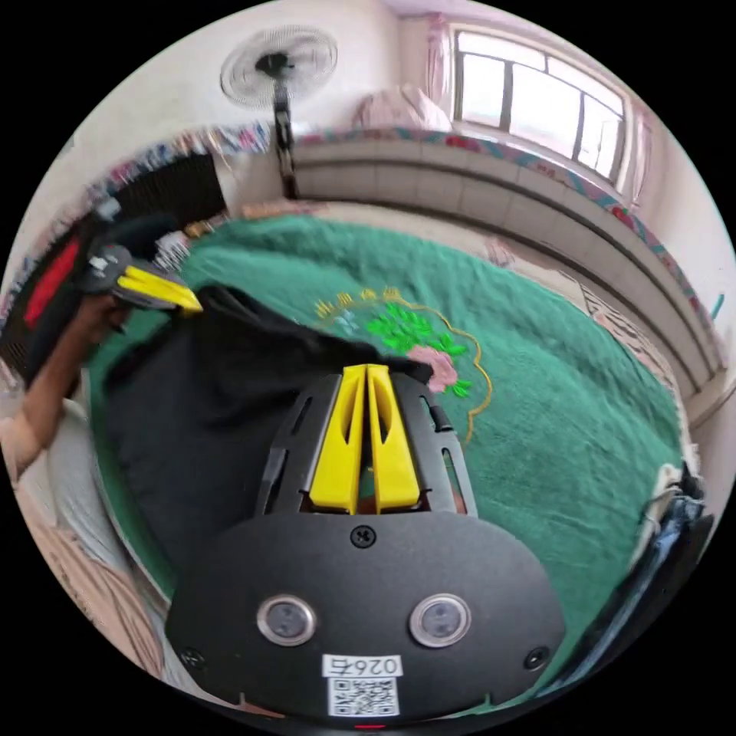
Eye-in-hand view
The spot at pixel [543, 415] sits 25.8 cm from the camera.
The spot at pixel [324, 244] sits 52.5 cm from the camera.
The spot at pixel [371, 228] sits 57.1 cm from the camera.
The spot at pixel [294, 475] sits 6.5 cm from the camera.
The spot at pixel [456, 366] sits 31.1 cm from the camera.
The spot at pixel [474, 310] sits 38.1 cm from the camera.
